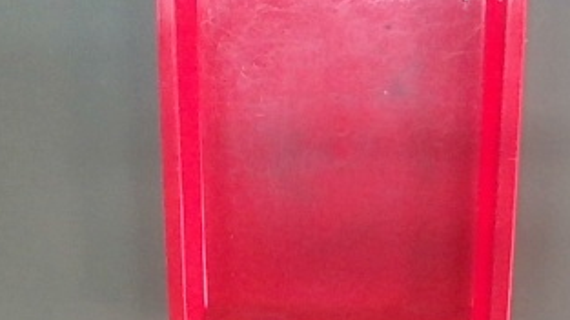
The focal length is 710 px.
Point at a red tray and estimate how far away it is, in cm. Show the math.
Location: (343, 75)
Endpoints: (164, 157), (516, 157)
Size in pixels = 516 - 164 = 352 px
Actual size: about 26.1 cm
Depth = focal length * actual size / size in pixels = 710 * 26.1 / 352 = 52.6 cm
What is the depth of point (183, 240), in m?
0.541
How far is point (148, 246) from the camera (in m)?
0.570
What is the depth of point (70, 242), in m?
0.572
